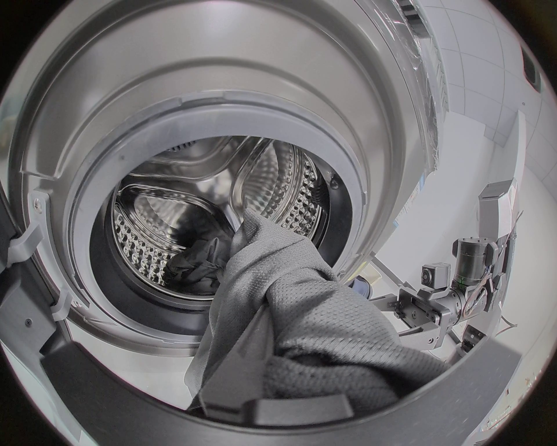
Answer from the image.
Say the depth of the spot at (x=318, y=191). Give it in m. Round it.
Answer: Its depth is about 0.20 m.
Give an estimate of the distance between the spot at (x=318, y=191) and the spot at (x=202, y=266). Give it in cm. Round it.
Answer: Around 30 cm.
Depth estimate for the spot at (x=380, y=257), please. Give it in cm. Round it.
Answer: Somewhere near 207 cm.
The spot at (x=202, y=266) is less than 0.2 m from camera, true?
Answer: no
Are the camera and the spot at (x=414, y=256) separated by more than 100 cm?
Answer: yes
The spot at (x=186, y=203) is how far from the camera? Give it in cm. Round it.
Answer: I'd estimate 35 cm.
